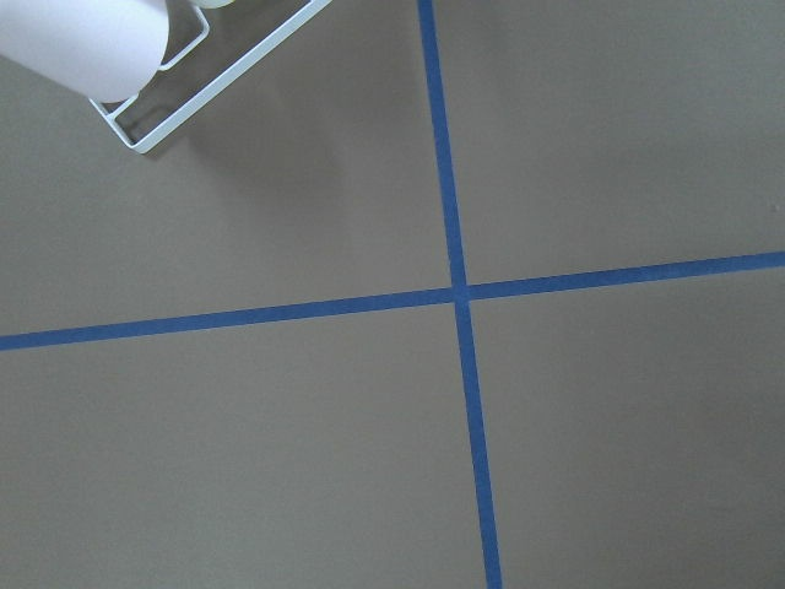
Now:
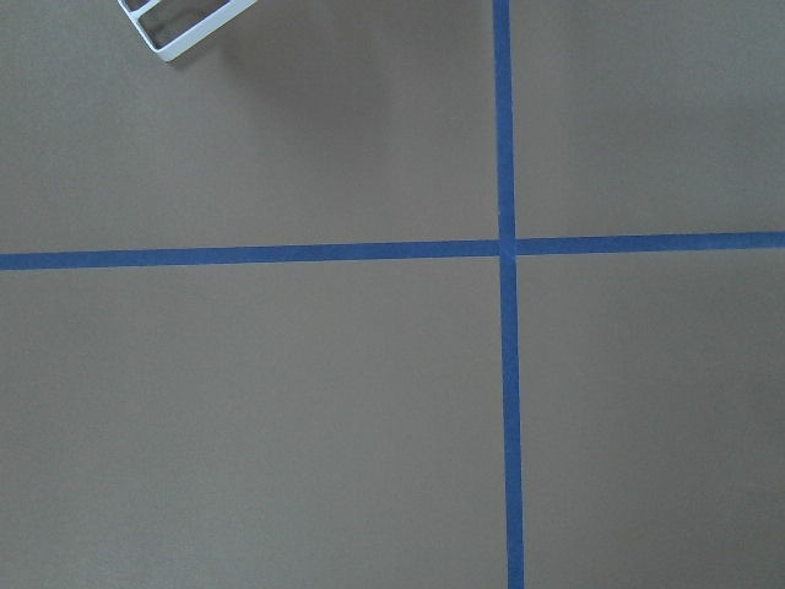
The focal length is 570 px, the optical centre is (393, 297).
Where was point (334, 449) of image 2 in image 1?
[316, 493]
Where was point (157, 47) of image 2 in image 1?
[132, 142]
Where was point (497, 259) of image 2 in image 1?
[452, 305]
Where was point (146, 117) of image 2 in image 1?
[127, 203]
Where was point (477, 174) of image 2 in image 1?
[427, 230]
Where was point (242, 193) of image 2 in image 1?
[216, 264]
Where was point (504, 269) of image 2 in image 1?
[459, 313]
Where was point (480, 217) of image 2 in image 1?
[433, 269]
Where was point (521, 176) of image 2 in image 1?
[467, 228]
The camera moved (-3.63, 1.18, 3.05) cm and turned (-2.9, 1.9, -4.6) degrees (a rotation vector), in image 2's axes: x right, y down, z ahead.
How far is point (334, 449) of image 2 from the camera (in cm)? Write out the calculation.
Same point in image 1: (316, 493)
Lens distortion: small
With the camera's turn undone = (316, 493) rotated by (2.9, -1.9, 4.6) degrees = (284, 455)
Parallax in x = 284 − 334 = -50 px
Pixels from centre = 284 − 393 = -109 px
Depth = (focal length × move right − pixels from centre × move ahead) / parallax = (570 × (-3.63) − (-109) × 3.05) / (-50) = (-2069.1 − (-332.45)) / (-50) = -1736.65 / (-50) = 34.7 cm
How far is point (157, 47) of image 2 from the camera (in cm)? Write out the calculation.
Same point in image 1: (132, 142)
Lens distortion: small
With the camera's turn undone = (132, 142) rotated by (2.9, -1.9, 4.6) degrees = (119, 86)
Parallax in y = 86 − 47 = 39 px
Pixels from centre = 86 − 297 = -211 px
Depth = (focal length × move down − pixels from centre × move ahead) / parallax = (570 × 1.18 − (-211) × 3.05) / 39 = (672.6 − (-643.55)) / 39 = 1316.15 / 39 = 33.7 cm
